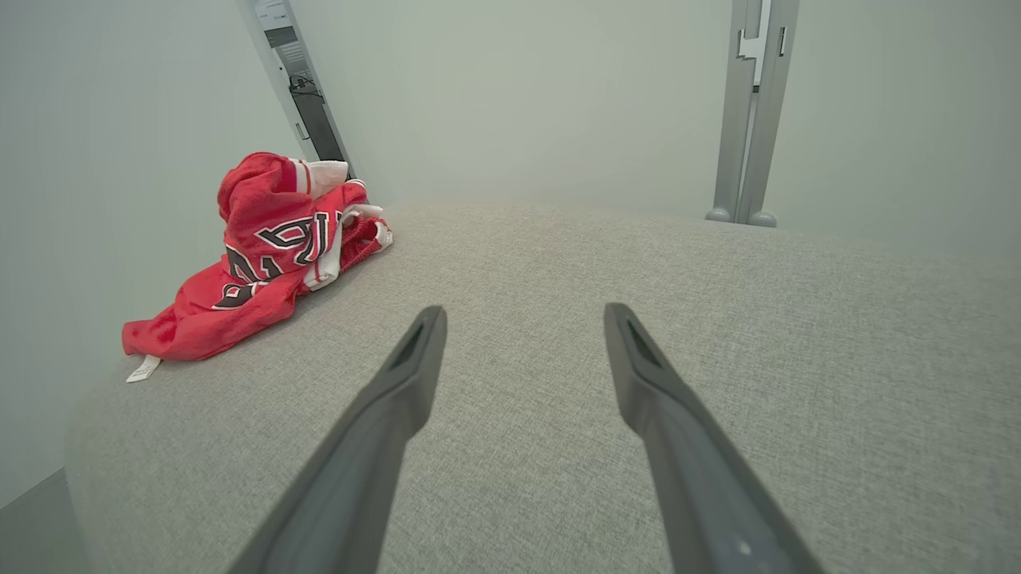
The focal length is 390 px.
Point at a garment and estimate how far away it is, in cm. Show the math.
Location: (263, 254)
Edge pixels: (121, 339), (349, 179)
Apparent size = √((349 - 121)² + (339 - 179)²) = 279 px
Physical size ≈ 26.1 cm
Depth = focal length · physical size / apparent size = 390 · 26.1 / 279 = 36.5 cm
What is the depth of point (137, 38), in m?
0.61
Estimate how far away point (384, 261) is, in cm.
40.7
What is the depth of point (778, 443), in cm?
17.6
